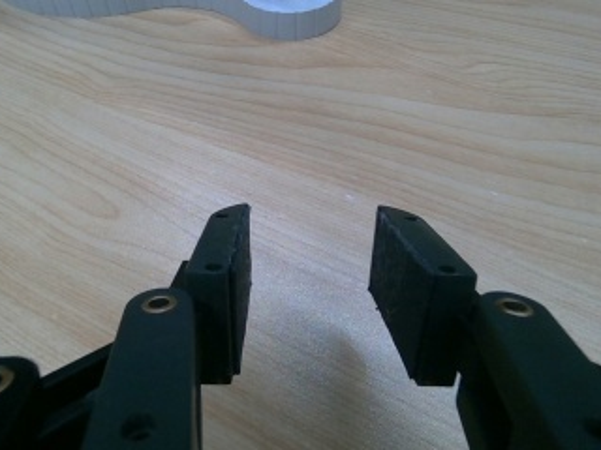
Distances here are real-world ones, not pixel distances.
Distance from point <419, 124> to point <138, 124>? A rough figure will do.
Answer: ~0.12 m.
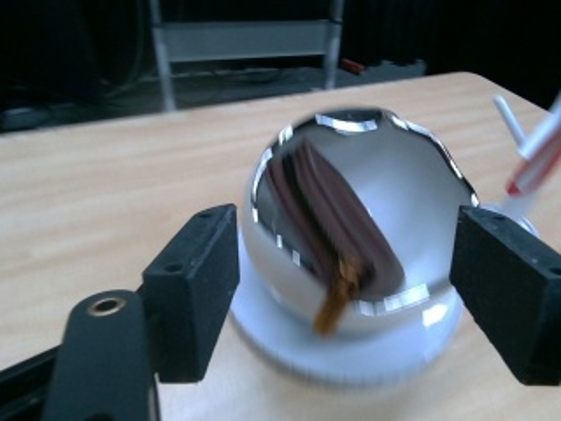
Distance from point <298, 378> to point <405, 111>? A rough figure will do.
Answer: ~0.38 m.
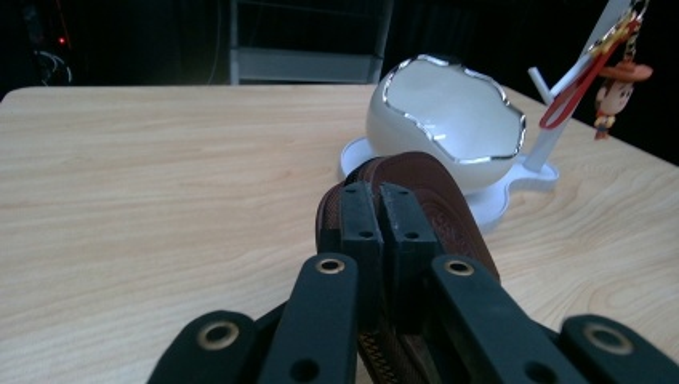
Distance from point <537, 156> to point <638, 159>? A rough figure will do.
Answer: ~0.25 m.
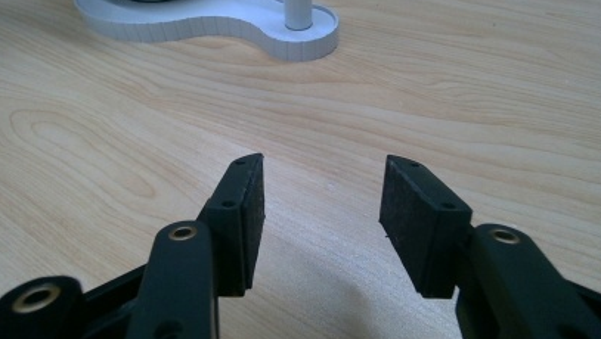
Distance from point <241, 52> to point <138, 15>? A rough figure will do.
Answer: ~0.09 m.
